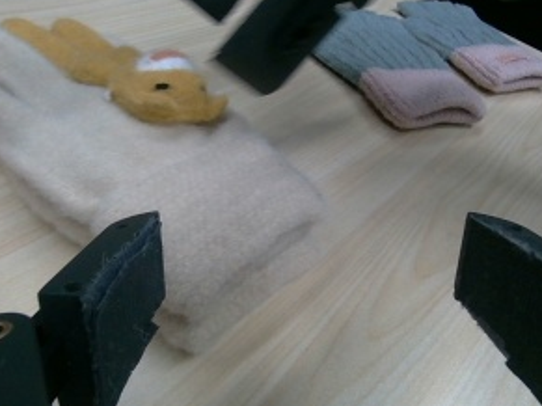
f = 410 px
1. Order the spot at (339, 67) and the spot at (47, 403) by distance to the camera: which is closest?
That would be the spot at (47, 403).
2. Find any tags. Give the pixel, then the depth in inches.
I don't see the tags anywhere in the frame.
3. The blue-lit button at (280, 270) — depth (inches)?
This photo doesn't show any blue-lit button.
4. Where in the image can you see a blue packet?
I can't find the blue packet in this picture.
